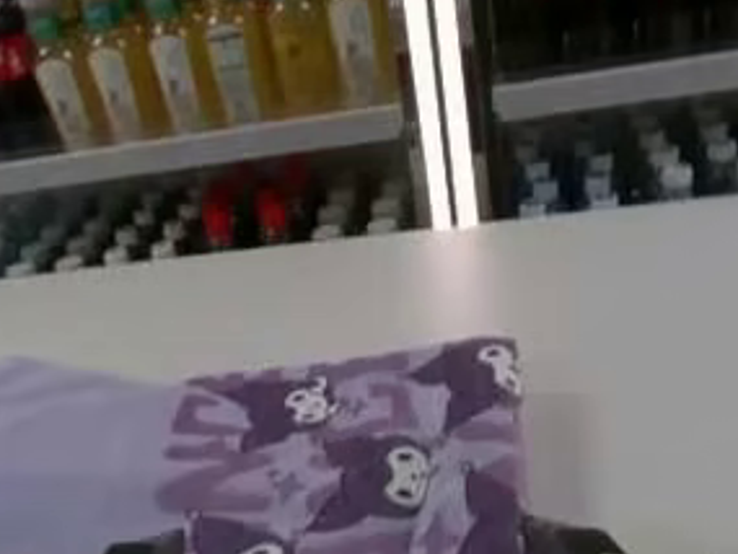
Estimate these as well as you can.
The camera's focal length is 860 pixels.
What's the range from the camera to the surface at [343, 493]?
A) 55.9cm
B) 7.4cm
C) 14.5cm
D) 28.5cm
-> D
Give me the depth of the surface at [314, 456].
A) 30.6cm
B) 52.4cm
-> A
When you look at this photo, can you tell me which of the two, the surface at [482, 547] or the surface at [578, 200], is positioned farther away from the camera that took it?
A) the surface at [578, 200]
B) the surface at [482, 547]
-> A
Compared with the surface at [640, 174], is the surface at [565, 392] farther from the camera?
A) Yes
B) No
-> B
how far between the surface at [273, 236] and the surface at [578, 200]
A) 38.1cm
B) 135.0cm
C) 254.0cm
D) 71.7cm
-> A
